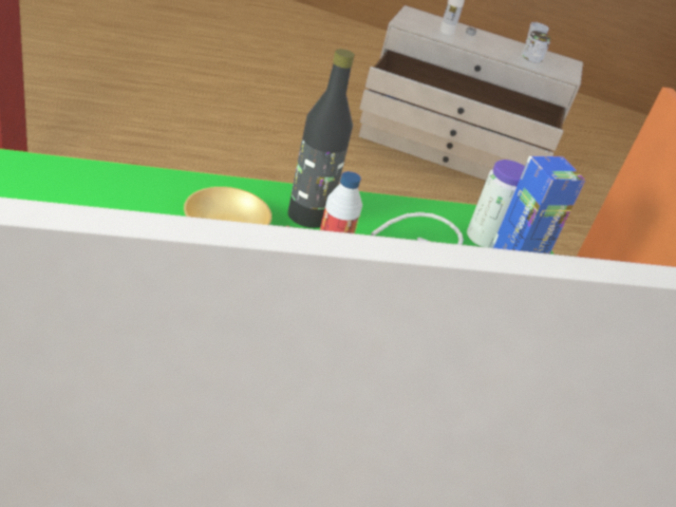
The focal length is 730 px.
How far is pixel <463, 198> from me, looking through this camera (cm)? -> 289.7 centimeters
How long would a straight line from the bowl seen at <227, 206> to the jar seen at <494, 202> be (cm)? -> 45.4 centimeters
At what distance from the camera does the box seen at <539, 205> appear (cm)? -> 115.3 centimeters
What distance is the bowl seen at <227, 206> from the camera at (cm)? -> 123.0 centimeters
